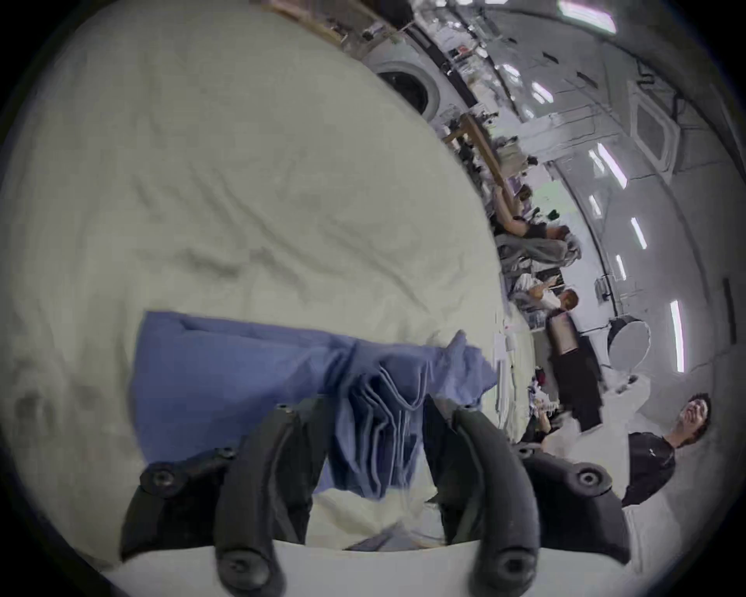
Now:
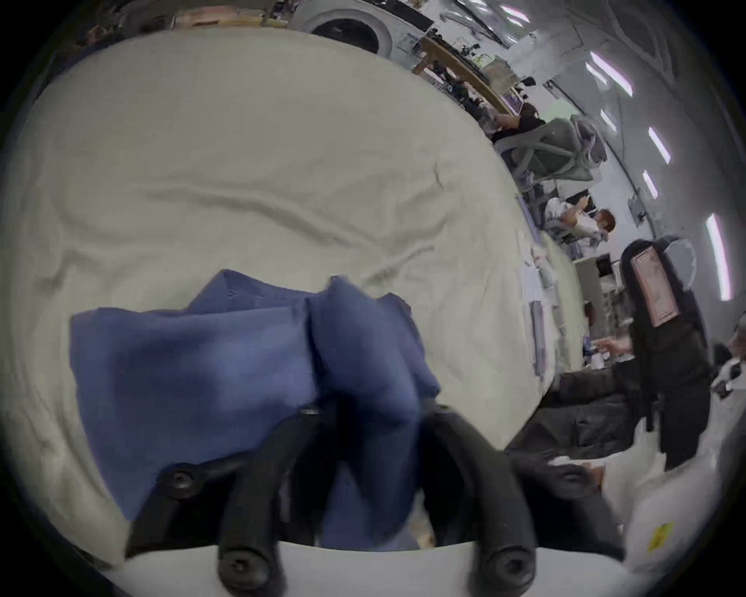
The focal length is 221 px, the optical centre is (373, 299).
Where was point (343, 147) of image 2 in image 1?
[423, 241]
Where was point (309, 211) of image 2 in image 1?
[414, 288]
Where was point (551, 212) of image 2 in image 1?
[521, 285]
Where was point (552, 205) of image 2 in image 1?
[523, 279]
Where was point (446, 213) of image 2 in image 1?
[462, 294]
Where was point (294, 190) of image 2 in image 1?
[408, 272]
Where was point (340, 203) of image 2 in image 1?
[424, 285]
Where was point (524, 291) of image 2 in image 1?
[495, 351]
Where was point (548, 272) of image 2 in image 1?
[512, 339]
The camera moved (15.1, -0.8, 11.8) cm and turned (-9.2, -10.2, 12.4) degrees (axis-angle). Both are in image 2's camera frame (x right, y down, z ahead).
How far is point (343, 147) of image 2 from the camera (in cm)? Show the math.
Match in image 1: (423, 241)
Lens distortion: too large to triangulate
Depth ≈ 20.7 cm
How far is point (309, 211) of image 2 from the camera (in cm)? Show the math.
Match in image 1: (414, 288)
Lens distortion: small
With the camera's turn undone = (414, 288) rotated by (9.2, 10.2, -12.4) degrees = (450, 237)
Disparity in x = 450 − 309 = 141 px
Pixels from centre = 450 − 373 = 77 px
Depth = (focal length × move right − pixels from centre × move ahead) ÷ disparity = (221 × 15.1 − 77 × 11.8) ÷ 141 = (3337.1 − 908.6) ÷ 141 = 2428.5 ÷ 141 = 17.2 cm
